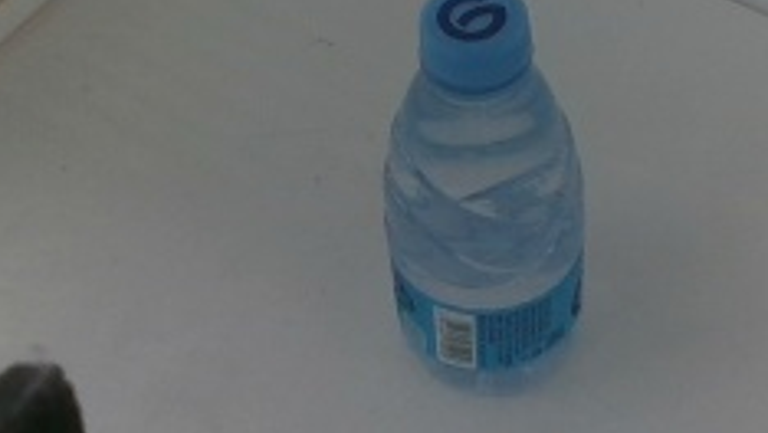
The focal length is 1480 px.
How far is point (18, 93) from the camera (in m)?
0.620
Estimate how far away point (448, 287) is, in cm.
46.6
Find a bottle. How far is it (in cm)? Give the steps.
Location: (484, 175)
Opposite edges: (385, 186), (582, 186)
Size in pixels = 582 - 385 = 197 px
Real size: about 6.1 cm
Distance from the camera = focal length * real size / size in pixels = 1480 * 6.1 / 197 = 45.8 cm
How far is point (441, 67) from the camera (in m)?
0.405
